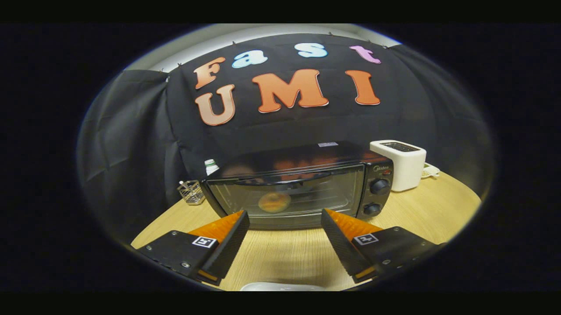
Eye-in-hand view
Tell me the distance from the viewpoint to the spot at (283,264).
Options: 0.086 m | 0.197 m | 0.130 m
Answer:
0.197 m
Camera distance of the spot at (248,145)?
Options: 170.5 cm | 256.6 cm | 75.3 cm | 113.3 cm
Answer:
75.3 cm
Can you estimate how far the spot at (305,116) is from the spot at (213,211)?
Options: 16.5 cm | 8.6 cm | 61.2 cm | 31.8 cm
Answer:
61.2 cm
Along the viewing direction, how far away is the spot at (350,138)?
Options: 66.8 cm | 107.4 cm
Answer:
66.8 cm
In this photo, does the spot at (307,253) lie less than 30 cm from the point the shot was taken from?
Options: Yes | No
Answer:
Yes
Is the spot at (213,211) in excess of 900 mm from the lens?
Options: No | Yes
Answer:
No
